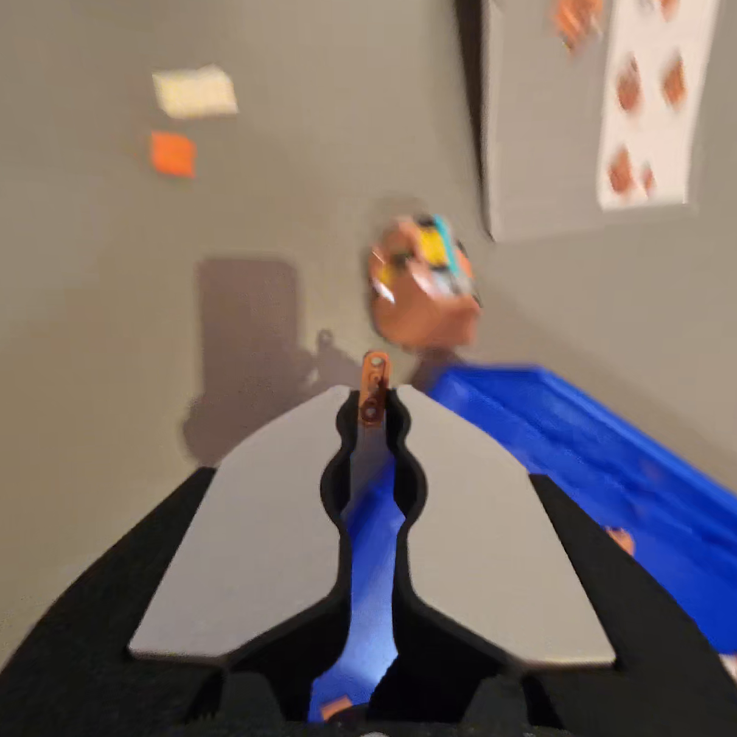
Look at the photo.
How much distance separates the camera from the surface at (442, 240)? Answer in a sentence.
The distance between the lens and the surface at (442, 240) is 23.5 centimetres.
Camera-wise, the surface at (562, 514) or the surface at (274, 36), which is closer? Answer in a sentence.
In this photo, of the surface at (562, 514) and the surface at (274, 36), the one closer to the camera is the surface at (562, 514).
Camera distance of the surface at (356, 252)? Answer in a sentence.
From where the picture was taken, the surface at (356, 252) is about 26.5 centimetres away.
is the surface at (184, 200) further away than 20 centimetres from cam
Yes.
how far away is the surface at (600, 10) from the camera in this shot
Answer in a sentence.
Measured from the camera, the surface at (600, 10) is 25.3 centimetres away.
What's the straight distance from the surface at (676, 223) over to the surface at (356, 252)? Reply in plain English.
Straight-line distance, the surface at (676, 223) to the surface at (356, 252): 18.7 centimetres.
